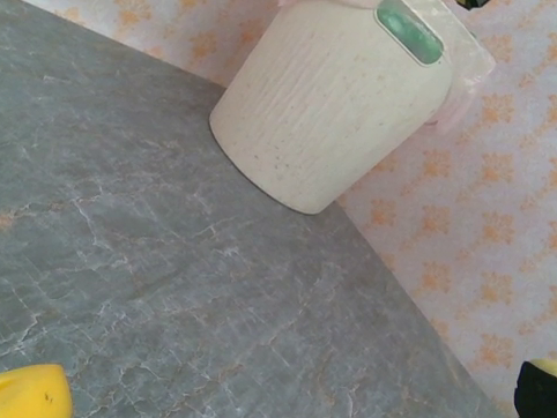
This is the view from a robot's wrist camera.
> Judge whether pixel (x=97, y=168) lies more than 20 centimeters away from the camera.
yes
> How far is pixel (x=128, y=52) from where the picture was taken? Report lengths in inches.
Pixel (x=128, y=52) appears at a camera distance of 24.6 inches.
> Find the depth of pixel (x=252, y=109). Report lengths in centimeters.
Pixel (x=252, y=109) appears at a camera distance of 57.2 centimeters.
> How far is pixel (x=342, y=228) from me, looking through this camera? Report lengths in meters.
From the lens, pixel (x=342, y=228) is about 0.703 meters away.
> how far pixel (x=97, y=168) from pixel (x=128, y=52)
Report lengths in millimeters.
A straight line from pixel (x=97, y=168) to pixel (x=128, y=52) would be 295 millimeters long.
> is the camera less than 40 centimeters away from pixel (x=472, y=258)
no
